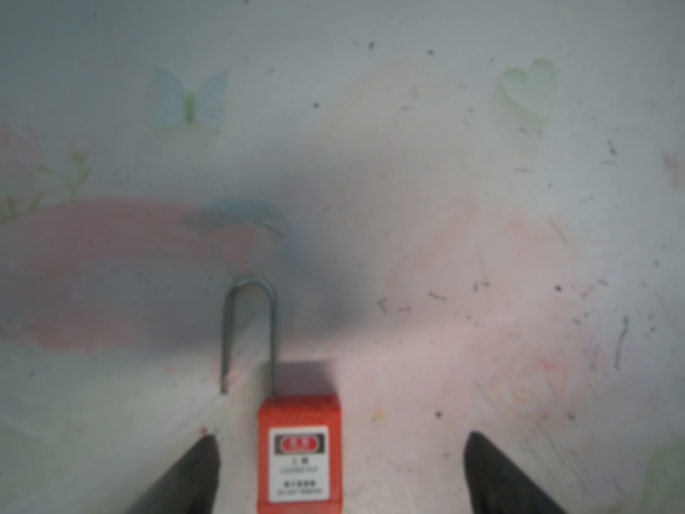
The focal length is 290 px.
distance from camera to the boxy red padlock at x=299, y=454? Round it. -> ~13 centimetres
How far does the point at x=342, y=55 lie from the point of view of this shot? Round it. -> ~18 centimetres
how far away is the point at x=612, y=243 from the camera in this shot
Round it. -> ~17 centimetres
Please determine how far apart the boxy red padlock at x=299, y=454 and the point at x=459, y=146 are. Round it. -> ~17 centimetres
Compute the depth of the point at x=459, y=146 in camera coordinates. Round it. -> ~17 centimetres
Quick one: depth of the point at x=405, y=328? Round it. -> ~16 centimetres
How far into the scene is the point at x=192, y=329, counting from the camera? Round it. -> ~15 centimetres
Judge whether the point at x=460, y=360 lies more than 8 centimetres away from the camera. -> yes
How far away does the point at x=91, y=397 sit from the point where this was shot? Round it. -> ~14 centimetres
